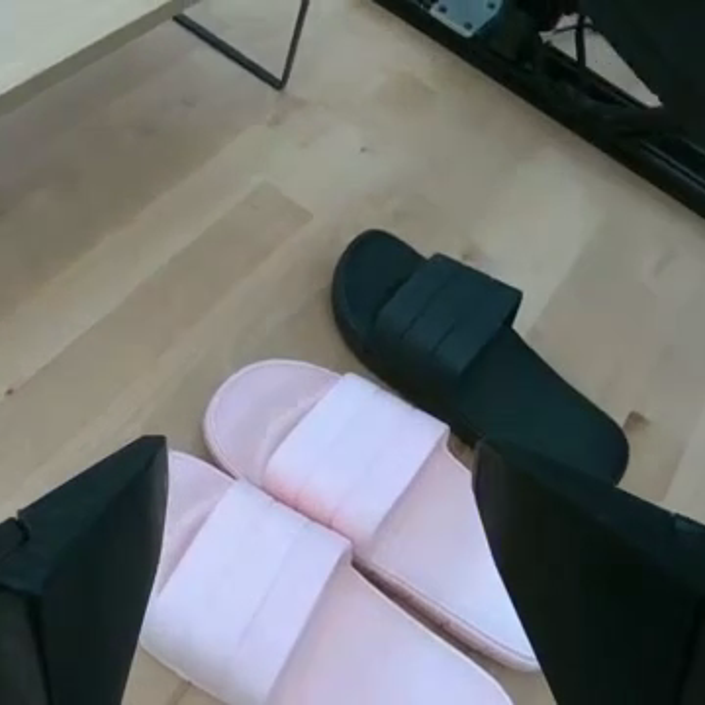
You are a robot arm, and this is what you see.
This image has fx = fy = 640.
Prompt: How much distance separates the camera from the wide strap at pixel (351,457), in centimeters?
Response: 35.5

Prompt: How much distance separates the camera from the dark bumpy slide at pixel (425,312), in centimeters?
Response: 41.2

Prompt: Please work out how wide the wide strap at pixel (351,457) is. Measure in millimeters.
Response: 69

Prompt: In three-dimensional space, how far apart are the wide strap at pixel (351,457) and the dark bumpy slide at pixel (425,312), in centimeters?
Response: 11.7

